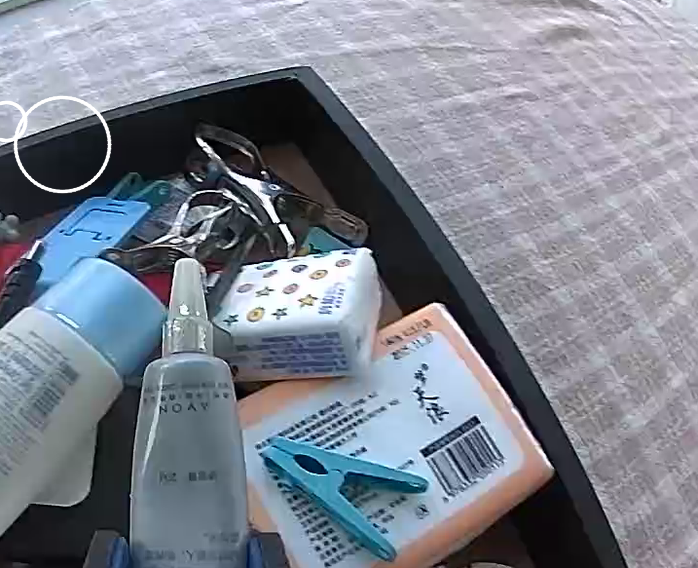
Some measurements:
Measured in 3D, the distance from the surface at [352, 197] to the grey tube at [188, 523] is 22.7 cm.
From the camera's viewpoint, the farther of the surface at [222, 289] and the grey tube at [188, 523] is the surface at [222, 289].
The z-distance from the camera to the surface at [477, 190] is 36.4 cm.
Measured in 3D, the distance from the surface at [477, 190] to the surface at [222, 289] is 19.5 cm.
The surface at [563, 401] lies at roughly 29.0 cm from the camera.
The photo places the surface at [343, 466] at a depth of 18.6 cm.
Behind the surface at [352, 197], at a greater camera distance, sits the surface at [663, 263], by 5.4 cm.
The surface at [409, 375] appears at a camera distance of 22.2 cm.
